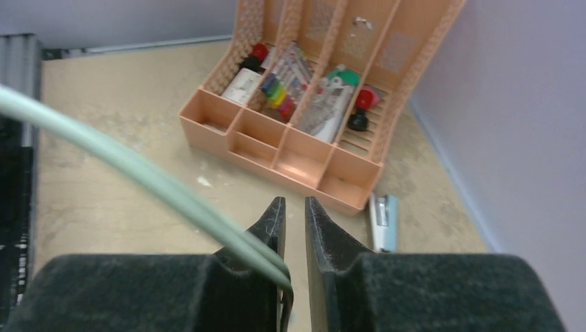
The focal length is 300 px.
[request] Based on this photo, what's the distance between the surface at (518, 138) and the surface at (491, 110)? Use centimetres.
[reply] Estimated: 6 centimetres.
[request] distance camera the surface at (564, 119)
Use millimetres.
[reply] Depth: 397 millimetres.
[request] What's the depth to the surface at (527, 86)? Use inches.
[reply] Estimated at 17 inches.
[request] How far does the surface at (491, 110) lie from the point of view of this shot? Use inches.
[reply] Roughly 20 inches from the viewpoint.
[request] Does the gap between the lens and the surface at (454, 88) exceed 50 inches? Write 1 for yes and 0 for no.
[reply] 0
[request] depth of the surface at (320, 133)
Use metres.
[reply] Estimated at 0.56 metres.
